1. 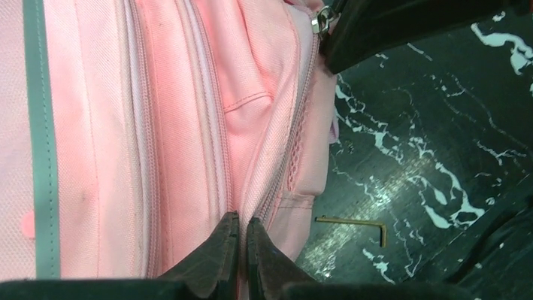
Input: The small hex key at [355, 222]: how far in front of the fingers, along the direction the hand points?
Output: 72 millimetres
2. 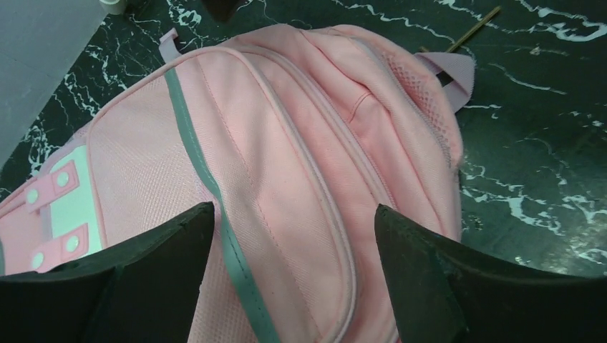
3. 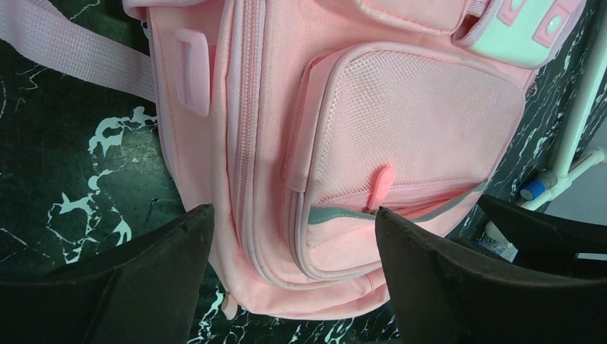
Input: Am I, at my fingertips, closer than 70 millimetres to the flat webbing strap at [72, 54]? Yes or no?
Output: no
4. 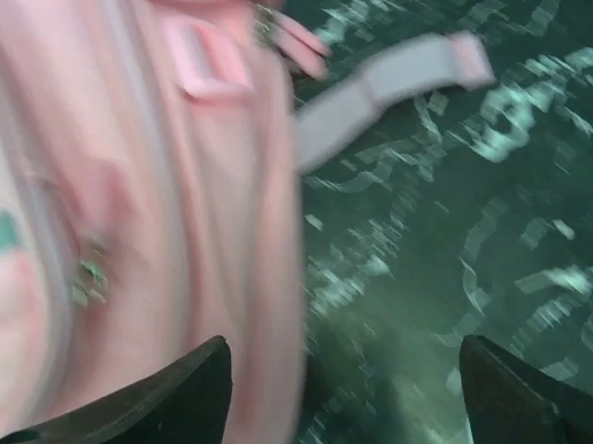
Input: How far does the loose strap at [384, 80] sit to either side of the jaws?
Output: right by 18 millimetres
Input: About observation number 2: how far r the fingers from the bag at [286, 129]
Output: 44 millimetres
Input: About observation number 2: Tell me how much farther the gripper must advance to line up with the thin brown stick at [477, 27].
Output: 166 millimetres
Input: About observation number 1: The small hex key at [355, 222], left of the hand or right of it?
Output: right
